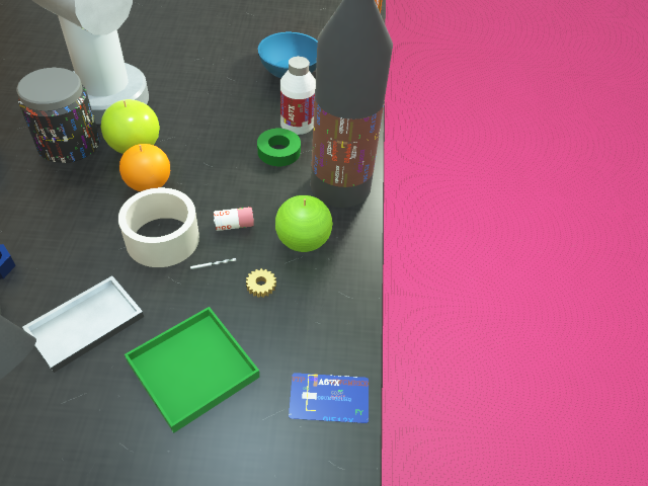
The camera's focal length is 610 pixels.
**How far away does the card at (x=329, y=398) sit from the point where this was shot?**
673 millimetres

**What's the straight distance from the card at (x=329, y=398) over to the spot at pixel (x=407, y=447)?**
754 millimetres

**From the camera's viewpoint, is the spot at pixel (x=154, y=356) closer in than the spot at pixel (x=20, y=39)?**
yes

**I need the actual distance from the spot at pixel (x=154, y=356) to the spot at pixel (x=539, y=102), not the on-screen one.**
1897 millimetres

**how far the spot at pixel (x=177, y=341) from the spot at pixel (x=306, y=76)**
427 millimetres

